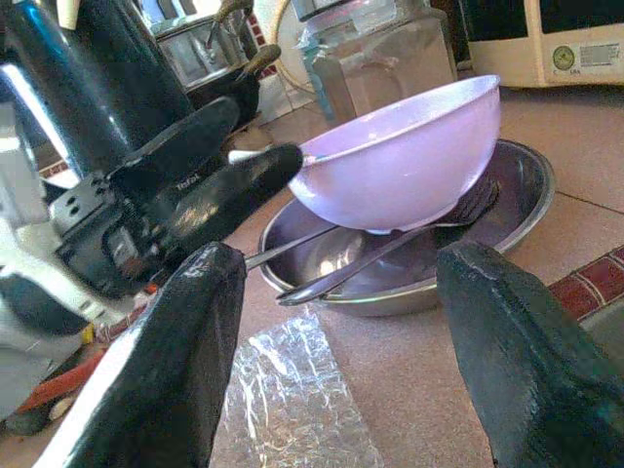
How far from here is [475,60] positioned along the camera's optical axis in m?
0.407

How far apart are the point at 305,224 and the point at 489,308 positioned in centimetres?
22.0

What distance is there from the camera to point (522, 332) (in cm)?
6.3

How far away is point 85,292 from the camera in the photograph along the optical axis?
0.563ft

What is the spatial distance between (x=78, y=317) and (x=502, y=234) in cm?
22.3

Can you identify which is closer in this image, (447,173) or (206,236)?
(206,236)

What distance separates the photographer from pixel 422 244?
0.249 meters

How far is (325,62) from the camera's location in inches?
15.56

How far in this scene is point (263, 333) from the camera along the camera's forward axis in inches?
9.26

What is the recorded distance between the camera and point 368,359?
7.40 inches

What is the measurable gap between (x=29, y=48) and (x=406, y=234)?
357 millimetres

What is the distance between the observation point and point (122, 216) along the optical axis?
0.575ft

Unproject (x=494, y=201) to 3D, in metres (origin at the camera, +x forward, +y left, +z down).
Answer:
(0.245, -0.117, -0.017)

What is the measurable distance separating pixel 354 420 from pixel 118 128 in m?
0.343

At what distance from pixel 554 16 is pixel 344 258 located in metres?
0.247

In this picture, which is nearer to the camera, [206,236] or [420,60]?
[206,236]

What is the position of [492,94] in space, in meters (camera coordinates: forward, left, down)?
(0.197, -0.093, -0.068)

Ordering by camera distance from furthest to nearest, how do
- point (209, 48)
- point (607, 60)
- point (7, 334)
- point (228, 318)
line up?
1. point (209, 48)
2. point (607, 60)
3. point (7, 334)
4. point (228, 318)

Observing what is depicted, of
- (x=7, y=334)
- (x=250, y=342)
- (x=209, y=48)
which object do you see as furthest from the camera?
(x=209, y=48)

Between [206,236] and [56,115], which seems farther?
[56,115]

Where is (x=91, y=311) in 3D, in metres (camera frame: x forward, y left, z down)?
(0.177, 0.100, 0.038)

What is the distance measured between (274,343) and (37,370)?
0.385 feet

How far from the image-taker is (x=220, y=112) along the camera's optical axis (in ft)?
0.758
